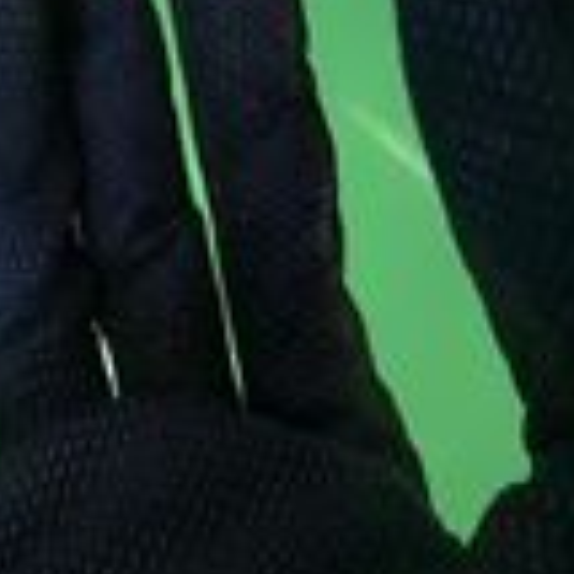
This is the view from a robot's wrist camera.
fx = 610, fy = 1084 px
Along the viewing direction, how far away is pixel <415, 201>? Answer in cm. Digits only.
87.7
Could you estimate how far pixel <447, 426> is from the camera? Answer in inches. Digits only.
38.8
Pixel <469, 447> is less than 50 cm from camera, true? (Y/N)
N.
